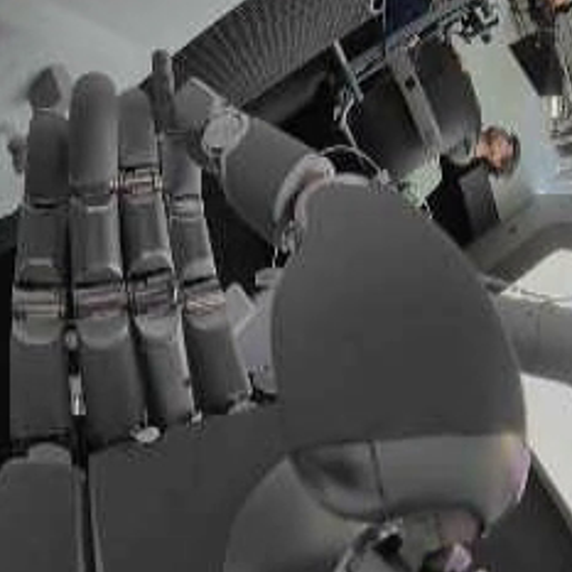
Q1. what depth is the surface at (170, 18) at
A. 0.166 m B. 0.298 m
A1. A. 0.166 m

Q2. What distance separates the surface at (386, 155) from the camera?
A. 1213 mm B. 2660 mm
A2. A. 1213 mm

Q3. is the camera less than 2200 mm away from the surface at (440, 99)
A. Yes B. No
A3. A. Yes

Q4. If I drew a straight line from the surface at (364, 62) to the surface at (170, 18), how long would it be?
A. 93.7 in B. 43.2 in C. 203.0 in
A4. B. 43.2 in

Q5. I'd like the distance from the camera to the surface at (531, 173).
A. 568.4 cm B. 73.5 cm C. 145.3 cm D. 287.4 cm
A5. D. 287.4 cm

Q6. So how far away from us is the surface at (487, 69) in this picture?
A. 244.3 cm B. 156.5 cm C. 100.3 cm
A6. A. 244.3 cm

